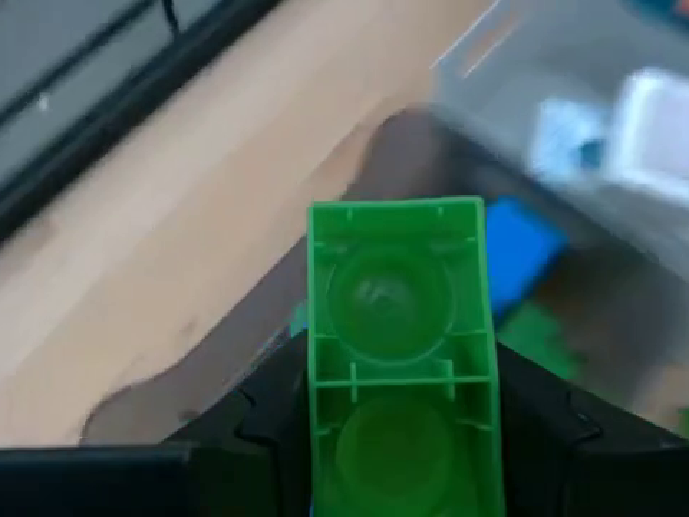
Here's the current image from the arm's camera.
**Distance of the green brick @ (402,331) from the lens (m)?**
0.090 meters

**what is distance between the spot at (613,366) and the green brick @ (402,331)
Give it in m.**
0.201 meters

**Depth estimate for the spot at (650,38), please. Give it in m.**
0.245 meters

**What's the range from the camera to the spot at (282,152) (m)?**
0.296 meters

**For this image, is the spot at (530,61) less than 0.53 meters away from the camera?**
Yes

